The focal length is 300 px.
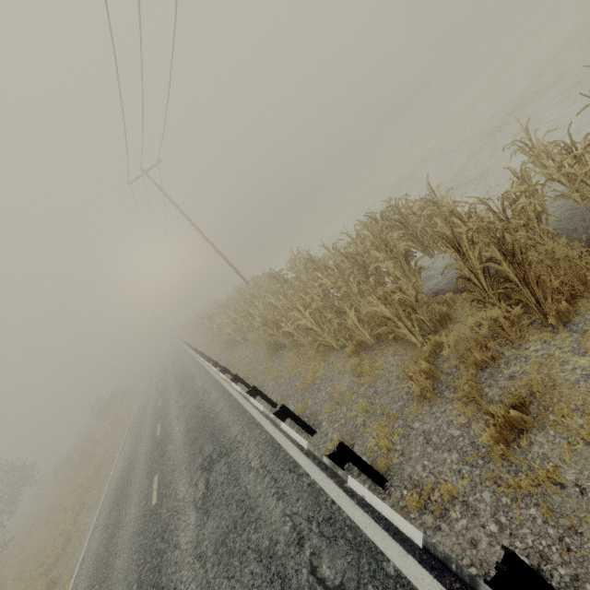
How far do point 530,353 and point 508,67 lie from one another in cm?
2333

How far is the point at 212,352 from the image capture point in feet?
66.8

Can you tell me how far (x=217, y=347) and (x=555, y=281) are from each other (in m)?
19.2

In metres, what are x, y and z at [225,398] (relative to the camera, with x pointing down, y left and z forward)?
(3.80, 2.55, 10.80)

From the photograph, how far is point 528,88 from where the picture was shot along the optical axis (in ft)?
41.0

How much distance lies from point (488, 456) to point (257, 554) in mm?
3602

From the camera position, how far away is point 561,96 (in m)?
9.43

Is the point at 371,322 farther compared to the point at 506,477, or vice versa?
the point at 371,322

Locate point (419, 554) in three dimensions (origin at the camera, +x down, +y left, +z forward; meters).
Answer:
(2.66, -1.28, 3.02)

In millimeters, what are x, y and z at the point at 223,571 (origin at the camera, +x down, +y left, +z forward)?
(4358, 1128, 4656)

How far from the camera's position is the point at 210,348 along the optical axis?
2200cm

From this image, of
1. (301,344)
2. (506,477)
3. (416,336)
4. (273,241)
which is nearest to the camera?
(506,477)

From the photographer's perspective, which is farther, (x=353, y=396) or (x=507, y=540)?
(x=353, y=396)

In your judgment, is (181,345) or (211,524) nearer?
(211,524)

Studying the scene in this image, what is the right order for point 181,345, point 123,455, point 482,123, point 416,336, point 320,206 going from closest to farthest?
point 416,336 < point 482,123 < point 123,455 < point 181,345 < point 320,206

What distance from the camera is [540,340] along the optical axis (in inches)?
151

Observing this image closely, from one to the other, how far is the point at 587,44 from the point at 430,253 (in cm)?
1171

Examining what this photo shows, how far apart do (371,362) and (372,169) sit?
30.6 meters

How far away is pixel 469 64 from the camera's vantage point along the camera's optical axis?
111 feet

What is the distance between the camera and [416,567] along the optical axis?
9.62 ft
